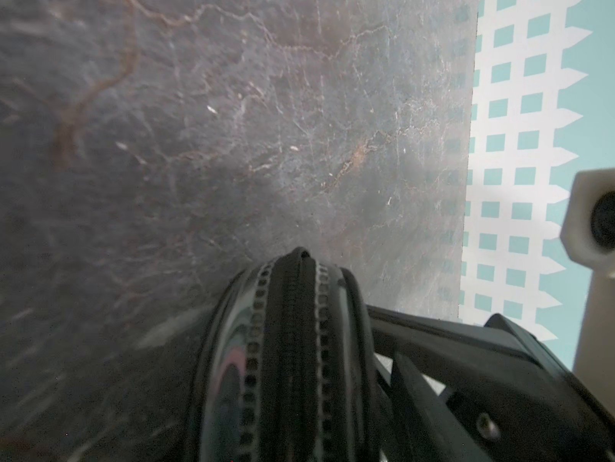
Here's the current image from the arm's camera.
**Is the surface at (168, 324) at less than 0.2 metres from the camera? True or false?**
True

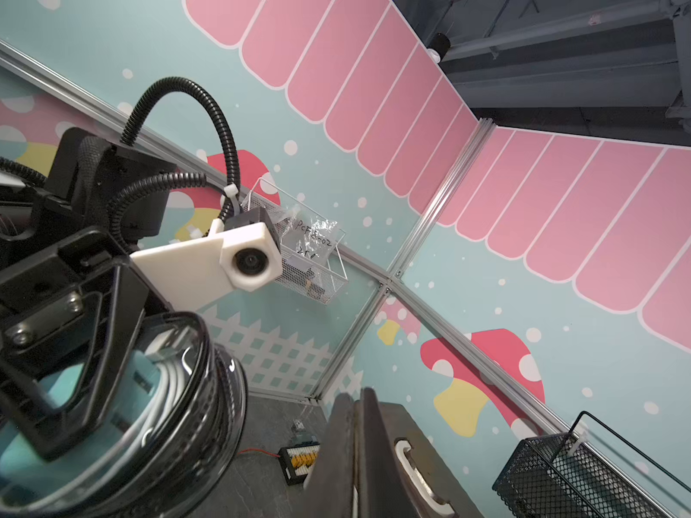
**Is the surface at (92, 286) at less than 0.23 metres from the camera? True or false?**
True

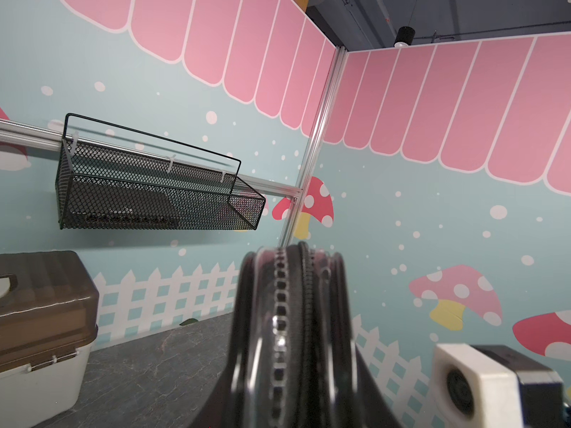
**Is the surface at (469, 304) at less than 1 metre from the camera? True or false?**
True

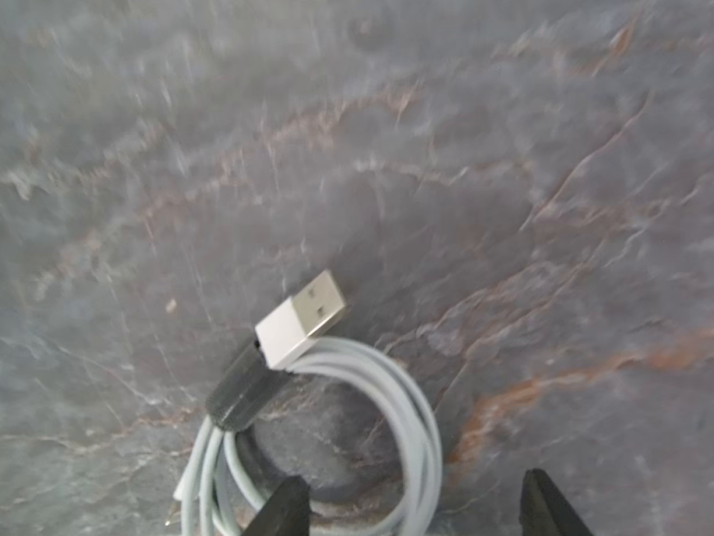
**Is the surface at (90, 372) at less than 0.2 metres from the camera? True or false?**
True

